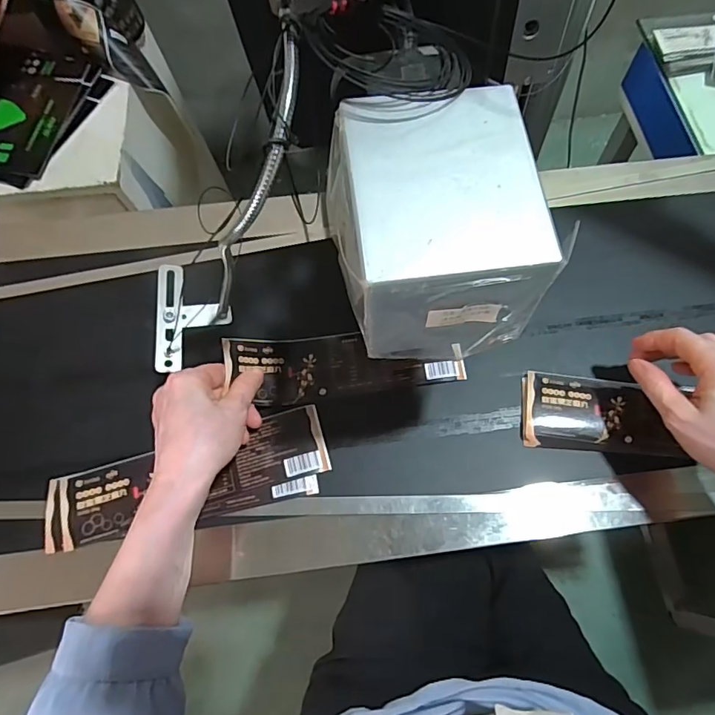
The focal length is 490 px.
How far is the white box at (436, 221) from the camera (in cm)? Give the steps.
Opposite edges: (463, 91), (463, 358)
True size ≈ 15.4 cm
Size in pixels = 358 - 91 = 267 px
Distance from the camera = focal length * true size / size in pixels = 490 * 15.4 / 267 = 28.3 cm
